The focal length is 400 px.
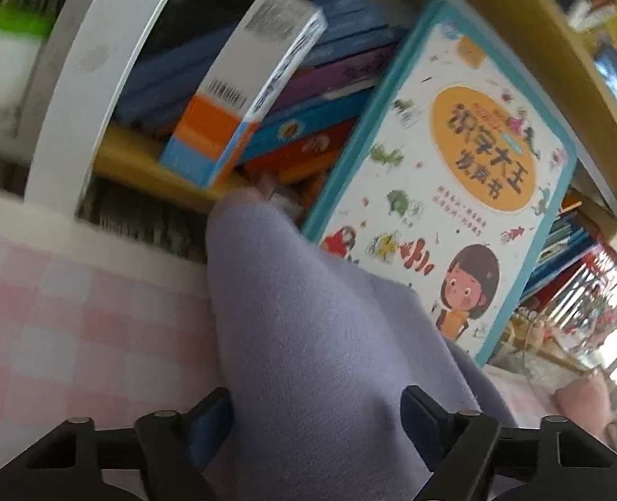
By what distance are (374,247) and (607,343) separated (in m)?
0.702

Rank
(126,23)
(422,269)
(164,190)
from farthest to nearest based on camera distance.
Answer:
(422,269) → (164,190) → (126,23)

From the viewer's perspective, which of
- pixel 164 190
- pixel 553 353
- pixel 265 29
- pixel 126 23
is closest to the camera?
pixel 126 23

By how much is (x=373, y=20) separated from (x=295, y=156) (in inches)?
5.55

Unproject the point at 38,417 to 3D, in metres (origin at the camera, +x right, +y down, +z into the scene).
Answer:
(-0.103, 0.059, 0.114)

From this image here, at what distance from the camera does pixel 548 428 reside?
79 millimetres

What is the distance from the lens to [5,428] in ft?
0.332

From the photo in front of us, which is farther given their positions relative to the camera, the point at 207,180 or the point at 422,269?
the point at 422,269

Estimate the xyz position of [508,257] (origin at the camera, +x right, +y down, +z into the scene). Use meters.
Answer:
(0.197, 0.003, 0.357)

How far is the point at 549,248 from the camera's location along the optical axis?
49.4cm

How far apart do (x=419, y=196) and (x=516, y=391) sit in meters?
0.280

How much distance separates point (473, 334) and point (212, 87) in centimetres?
31.5

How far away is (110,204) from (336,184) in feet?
0.567

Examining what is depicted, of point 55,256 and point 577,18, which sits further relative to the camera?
point 577,18

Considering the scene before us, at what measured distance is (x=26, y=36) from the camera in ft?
0.677

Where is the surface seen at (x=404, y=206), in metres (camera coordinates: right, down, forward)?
(0.074, -0.035, 0.302)

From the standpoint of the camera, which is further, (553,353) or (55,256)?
(553,353)

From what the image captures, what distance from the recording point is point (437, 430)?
10.1 centimetres

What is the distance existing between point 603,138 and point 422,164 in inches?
11.38

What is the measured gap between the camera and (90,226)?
0.231m

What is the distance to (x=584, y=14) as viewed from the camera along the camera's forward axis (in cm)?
28.4

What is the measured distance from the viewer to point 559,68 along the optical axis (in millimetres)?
316

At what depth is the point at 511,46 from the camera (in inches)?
13.97
